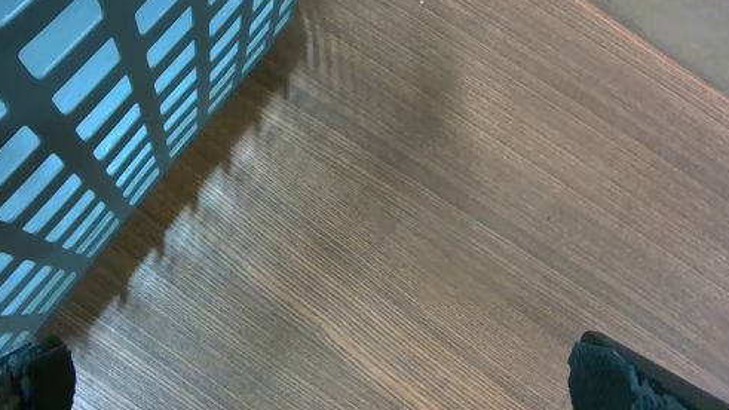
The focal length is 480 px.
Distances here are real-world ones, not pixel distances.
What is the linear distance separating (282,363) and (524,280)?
0.18m

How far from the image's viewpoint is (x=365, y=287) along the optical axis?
336mm

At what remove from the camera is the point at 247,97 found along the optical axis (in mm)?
360

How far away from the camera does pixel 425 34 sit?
0.41 m

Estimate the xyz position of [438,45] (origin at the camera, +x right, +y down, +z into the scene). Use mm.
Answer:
(62, -135, 410)

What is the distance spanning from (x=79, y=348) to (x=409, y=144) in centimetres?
26.6

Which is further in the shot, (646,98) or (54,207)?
(646,98)

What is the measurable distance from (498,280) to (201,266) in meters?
0.21

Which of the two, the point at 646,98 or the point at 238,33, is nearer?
the point at 238,33

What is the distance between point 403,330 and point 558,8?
0.33m

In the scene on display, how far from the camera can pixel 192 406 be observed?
29.2 cm

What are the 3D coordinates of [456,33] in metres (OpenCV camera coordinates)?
(0.078, -0.148, 0.417)

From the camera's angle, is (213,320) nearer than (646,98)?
Yes

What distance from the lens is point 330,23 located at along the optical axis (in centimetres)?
39.4

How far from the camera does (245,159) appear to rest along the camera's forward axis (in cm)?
34.5

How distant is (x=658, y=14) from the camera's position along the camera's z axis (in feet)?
1.41

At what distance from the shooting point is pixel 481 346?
0.34 m

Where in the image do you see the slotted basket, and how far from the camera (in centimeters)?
(72, 100), 14.0 centimeters
